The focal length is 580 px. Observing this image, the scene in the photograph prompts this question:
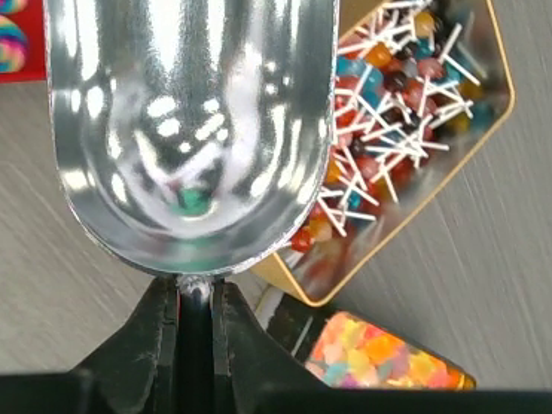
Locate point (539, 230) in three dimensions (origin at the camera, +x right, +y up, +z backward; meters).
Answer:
(0.223, -0.020, -0.522)

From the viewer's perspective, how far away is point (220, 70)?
0.12 meters

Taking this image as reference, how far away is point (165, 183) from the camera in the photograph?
0.12 m

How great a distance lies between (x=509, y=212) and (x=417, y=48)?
0.19 metres

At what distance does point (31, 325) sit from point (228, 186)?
0.20 m

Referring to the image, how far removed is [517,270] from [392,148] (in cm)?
21.7

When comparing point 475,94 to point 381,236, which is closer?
point 381,236

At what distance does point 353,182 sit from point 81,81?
0.25 meters

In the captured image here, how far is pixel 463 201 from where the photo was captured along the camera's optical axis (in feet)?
1.49

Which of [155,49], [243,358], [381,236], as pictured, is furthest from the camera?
[381,236]

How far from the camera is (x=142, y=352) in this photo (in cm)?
9.1

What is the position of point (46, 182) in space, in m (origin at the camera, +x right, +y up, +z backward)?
(-0.109, 0.012, -0.268)

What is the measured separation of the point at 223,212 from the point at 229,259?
10 millimetres

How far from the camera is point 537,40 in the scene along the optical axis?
1.514 feet

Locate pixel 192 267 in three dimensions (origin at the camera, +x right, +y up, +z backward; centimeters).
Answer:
(-1.8, -1.3, -12.1)

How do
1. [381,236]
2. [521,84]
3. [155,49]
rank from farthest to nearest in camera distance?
1. [521,84]
2. [381,236]
3. [155,49]

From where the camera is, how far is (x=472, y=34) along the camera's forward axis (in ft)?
1.23

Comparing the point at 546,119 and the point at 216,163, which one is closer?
the point at 216,163

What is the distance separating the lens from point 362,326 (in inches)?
14.81

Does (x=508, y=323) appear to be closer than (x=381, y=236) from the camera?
No

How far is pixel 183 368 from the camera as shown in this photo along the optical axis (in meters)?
0.11

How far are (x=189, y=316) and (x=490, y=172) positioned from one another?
1.293 ft

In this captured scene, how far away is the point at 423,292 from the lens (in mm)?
450
